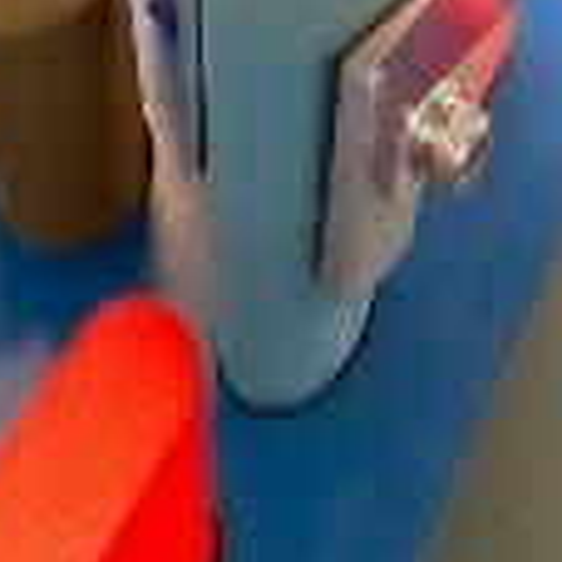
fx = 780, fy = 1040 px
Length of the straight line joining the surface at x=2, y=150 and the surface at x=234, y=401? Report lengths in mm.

64

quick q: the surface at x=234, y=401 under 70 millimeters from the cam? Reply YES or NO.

NO

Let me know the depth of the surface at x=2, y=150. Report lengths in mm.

165

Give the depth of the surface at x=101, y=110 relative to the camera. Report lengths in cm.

16.4

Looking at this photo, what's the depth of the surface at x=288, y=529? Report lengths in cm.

15.4

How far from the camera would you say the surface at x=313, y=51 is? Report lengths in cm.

11.6

